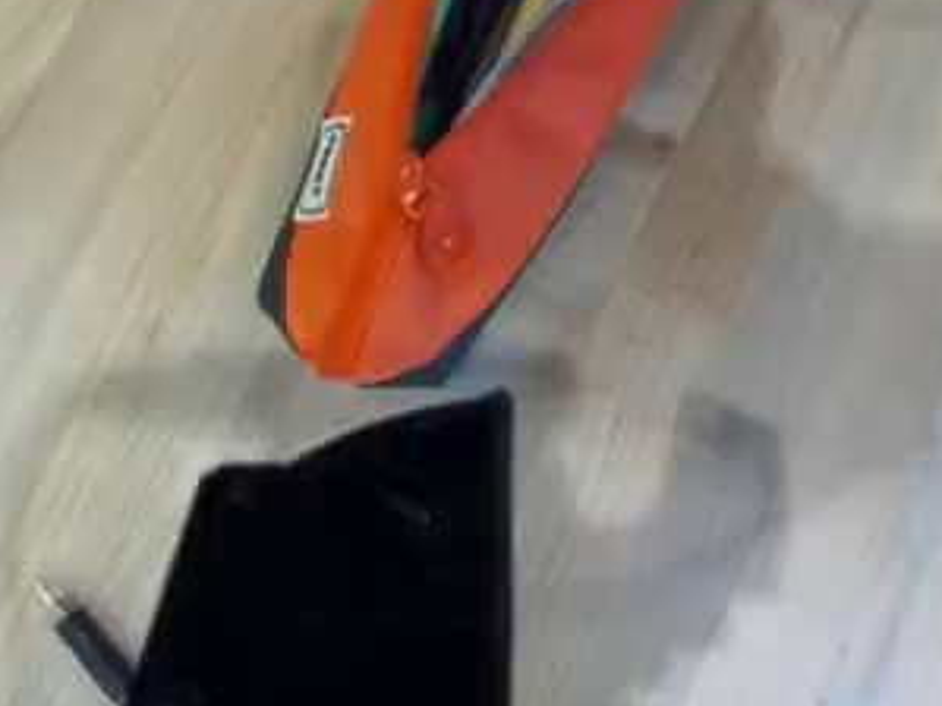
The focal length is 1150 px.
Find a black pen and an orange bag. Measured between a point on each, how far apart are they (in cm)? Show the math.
Black pen: at (80, 635), depth: about 39.8 cm
Orange bag: at (423, 212), depth: about 34.4 cm
Offset in the image plane: about 18.7 cm
Depth offset = 39.8 - 34.4 = 5.4 cm
Distance = sqrt(offset in the image plane^2 + depth offset^2) = sqrt(18.7^2 + 5.4^2) = 19.5 cm
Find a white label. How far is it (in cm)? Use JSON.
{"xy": [313, 209], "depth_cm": 39.0}
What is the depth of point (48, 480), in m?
0.411
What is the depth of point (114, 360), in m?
0.419
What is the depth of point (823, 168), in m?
0.461
